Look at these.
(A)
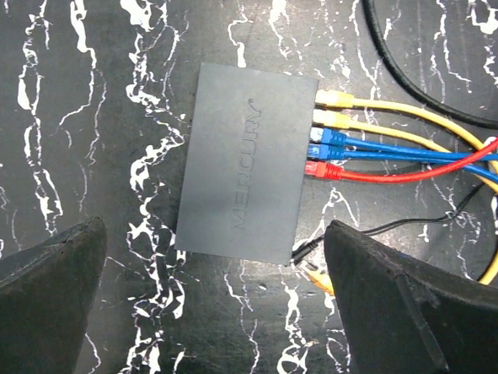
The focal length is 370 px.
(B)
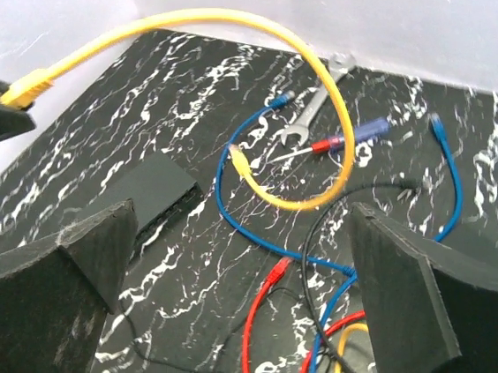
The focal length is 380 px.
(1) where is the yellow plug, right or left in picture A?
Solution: right
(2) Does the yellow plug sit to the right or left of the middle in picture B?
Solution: left
